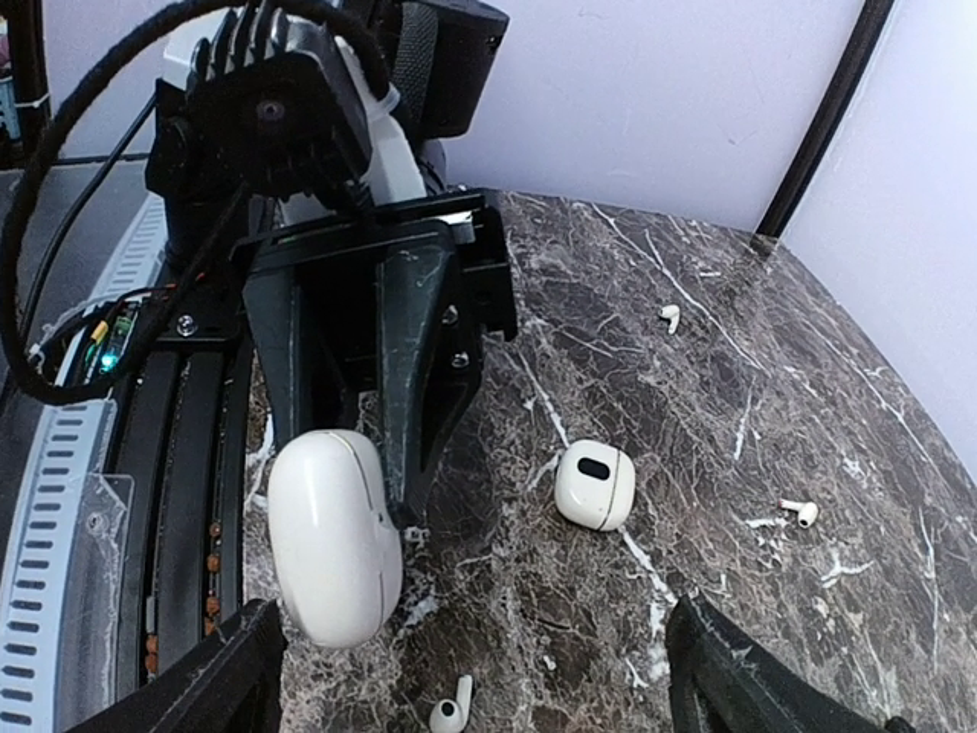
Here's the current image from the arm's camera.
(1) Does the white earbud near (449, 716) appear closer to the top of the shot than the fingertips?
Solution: no
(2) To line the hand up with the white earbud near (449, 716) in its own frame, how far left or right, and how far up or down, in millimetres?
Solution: left by 11 / down by 125
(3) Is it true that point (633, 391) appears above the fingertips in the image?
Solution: yes
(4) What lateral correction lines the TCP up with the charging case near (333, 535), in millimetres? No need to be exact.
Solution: left by 30
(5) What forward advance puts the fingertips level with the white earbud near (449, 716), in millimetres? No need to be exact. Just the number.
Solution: 43
